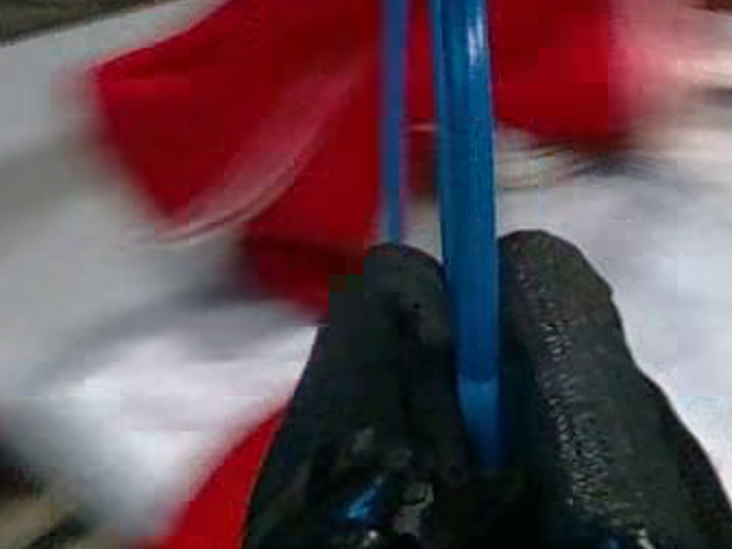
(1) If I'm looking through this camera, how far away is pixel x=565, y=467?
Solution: 6.2 cm, roughly.
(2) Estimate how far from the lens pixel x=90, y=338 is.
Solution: About 37.3 cm.
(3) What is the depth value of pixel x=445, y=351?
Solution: Pixel x=445, y=351 sits about 7.4 cm away.
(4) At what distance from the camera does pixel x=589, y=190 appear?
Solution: Pixel x=589, y=190 sits about 32.5 cm away.
